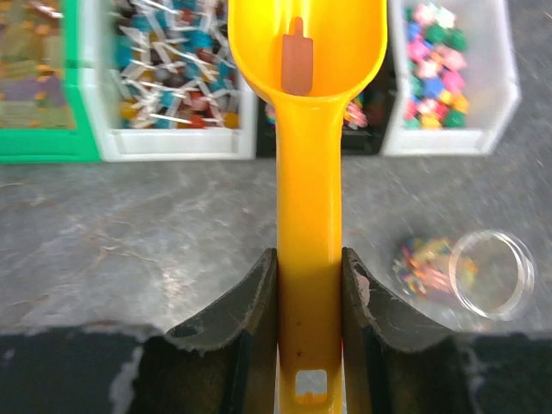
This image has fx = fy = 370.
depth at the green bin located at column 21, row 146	30.1 cm
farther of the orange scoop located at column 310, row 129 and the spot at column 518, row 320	The spot at column 518, row 320
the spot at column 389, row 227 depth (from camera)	36.9 cm
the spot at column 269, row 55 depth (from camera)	14.3 cm
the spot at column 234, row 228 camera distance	34.9 cm
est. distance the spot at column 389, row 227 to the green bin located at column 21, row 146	32.0 cm
